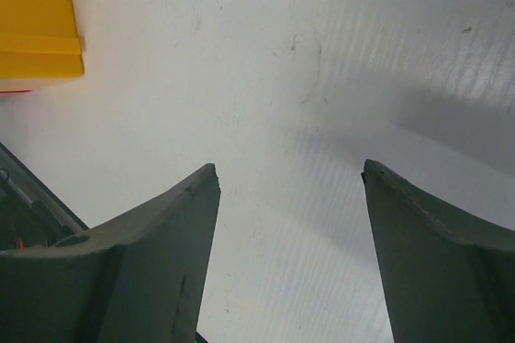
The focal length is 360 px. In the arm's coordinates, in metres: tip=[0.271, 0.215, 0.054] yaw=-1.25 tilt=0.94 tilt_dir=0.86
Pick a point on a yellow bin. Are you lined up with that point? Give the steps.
Yellow bin: at (39, 40)
Where the gripper would land, going straight down: (347, 148)
Gap right in the picture ≈ -0.261 m
Gap up in the picture ≈ 0.070 m
Picture right, in the arm's axes = (cos(yaw), sin(yaw)) = (cos(-1.25), sin(-1.25)) = (0.315, -0.949)
Picture up, in the arm's axes = (-sin(yaw), cos(yaw)) = (0.949, 0.315)
Move = gap right × picture right + gap up × picture up = -0.261 × (0.315, -0.949) + 0.070 × (0.949, 0.315) = (-0.016, 0.270) m
Target = tip + move = (0.271, 0.215) + (-0.016, 0.270) = (0.255, 0.485) m
Distance to move = √((-0.016)² + 0.270²) = 0.270 m
Lined up (within 0.02 m)? 0.270 ≥ 0.02, so no
